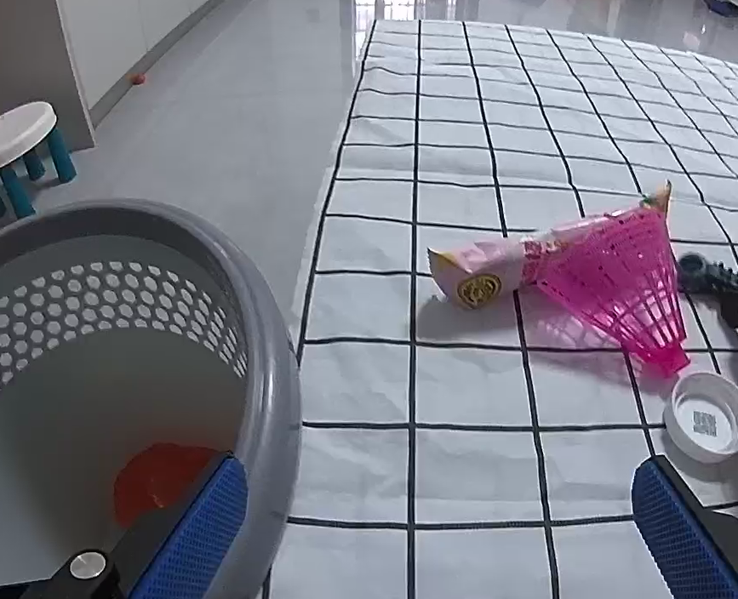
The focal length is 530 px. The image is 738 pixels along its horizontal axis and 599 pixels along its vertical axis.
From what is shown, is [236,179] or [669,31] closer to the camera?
[236,179]

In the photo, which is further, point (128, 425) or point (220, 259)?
point (128, 425)

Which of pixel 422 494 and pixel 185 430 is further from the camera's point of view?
pixel 185 430

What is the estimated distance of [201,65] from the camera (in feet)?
5.249

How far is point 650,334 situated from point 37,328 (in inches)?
13.99

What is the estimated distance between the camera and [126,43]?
1.377 metres

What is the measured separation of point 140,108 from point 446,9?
1348 millimetres

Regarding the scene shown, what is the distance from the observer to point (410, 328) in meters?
0.222

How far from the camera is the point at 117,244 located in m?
0.272

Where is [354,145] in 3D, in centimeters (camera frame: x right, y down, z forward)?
(-1.1, -9.9, 32.4)

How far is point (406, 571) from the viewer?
15.3cm

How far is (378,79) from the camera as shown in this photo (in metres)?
0.389

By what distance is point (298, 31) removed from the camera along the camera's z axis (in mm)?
1797

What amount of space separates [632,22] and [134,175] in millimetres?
2281

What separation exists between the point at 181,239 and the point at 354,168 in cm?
11.5

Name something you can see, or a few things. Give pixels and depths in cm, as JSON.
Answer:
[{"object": "snack wrapper", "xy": [483, 267], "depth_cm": 21.1}, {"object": "dark spiky roller", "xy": [709, 277], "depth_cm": 22.7}, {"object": "pink plastic shuttlecock", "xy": [620, 284], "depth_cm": 20.6}, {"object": "grey perforated basket", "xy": [271, 344], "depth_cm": 19.3}, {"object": "white cap", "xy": [709, 416], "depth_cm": 18.4}]

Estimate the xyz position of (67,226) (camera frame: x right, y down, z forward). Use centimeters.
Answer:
(-17.7, -4.3, 26.6)

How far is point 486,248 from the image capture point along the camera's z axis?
0.216 metres
